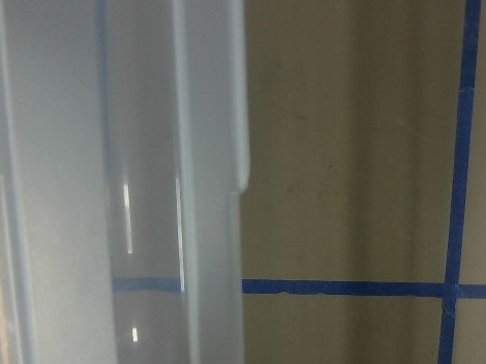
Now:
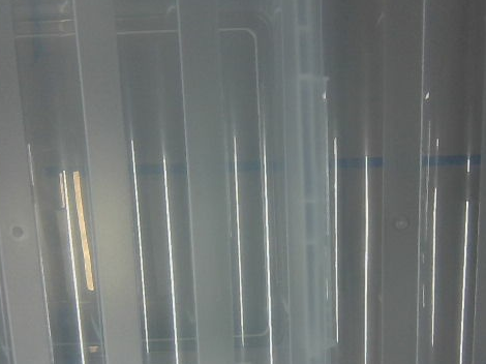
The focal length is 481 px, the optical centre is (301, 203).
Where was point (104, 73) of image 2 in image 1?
out of view
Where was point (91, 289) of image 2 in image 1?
out of view
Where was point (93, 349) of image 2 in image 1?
out of view
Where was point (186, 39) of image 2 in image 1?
out of view
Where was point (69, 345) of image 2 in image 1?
out of view
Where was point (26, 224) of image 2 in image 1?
out of view
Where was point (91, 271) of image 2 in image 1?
out of view
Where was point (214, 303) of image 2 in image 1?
out of view
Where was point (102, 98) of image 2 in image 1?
out of view
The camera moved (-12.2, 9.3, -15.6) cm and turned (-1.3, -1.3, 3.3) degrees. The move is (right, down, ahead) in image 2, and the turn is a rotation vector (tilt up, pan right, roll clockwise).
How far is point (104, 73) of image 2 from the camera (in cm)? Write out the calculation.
In image 1: out of view, so can't triangulate
Estimated depth ≈ 46.1 cm
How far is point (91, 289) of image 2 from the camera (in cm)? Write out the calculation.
In image 1: out of view, so can't triangulate
Estimated depth ≈ 49.5 cm
